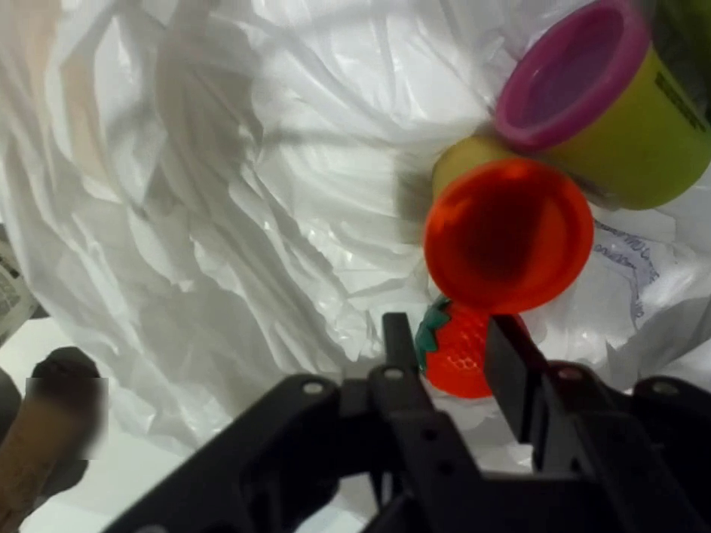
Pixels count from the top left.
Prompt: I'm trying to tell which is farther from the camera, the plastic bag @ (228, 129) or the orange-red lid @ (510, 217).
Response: the plastic bag

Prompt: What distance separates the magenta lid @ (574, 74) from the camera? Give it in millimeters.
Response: 166 millimeters

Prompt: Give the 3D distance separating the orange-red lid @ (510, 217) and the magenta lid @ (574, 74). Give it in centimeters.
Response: 4.7 centimeters

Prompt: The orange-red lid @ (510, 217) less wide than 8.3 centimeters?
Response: yes

